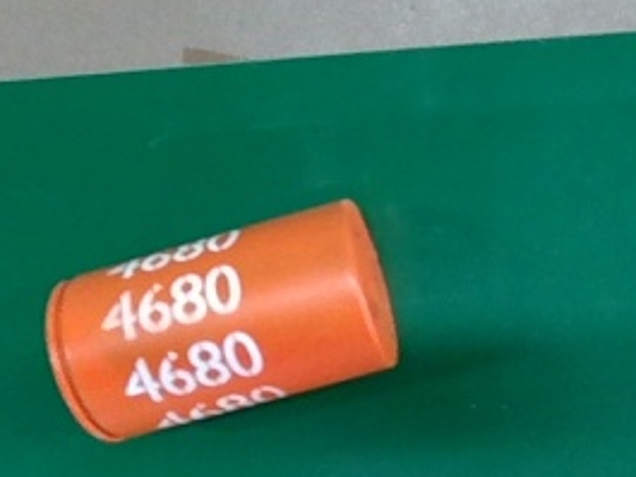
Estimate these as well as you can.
Need depth of point <313, 49> from the camera.
33.0 cm

Between point <332, 25> and point <20, 94>, how far is it?
10.9 cm

I'd like to know how much farther point <260, 8> is than point <423, 252> from where the camera is.
7.5 cm

Say the depth of point <332, 25>.
32.8 cm

What's the depth of point <308, 471> in this frame?
26.6 cm

Depth of point <207, 1> from the viewer?
33.5 cm

